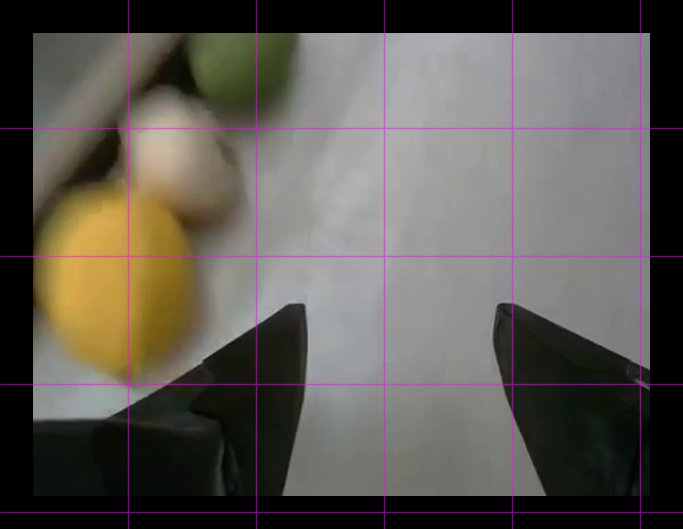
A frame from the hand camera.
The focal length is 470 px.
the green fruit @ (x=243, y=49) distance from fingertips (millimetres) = 152
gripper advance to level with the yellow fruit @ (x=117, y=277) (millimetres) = 38
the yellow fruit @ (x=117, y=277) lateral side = left
